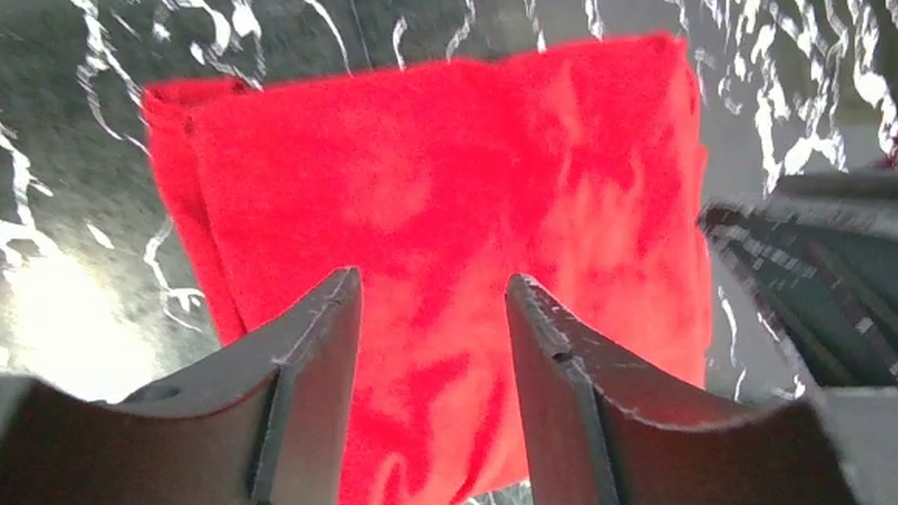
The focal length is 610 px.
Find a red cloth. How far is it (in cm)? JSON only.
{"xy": [445, 177], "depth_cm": 26.4}
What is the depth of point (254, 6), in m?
0.259
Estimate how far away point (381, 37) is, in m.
0.281
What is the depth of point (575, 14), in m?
0.316
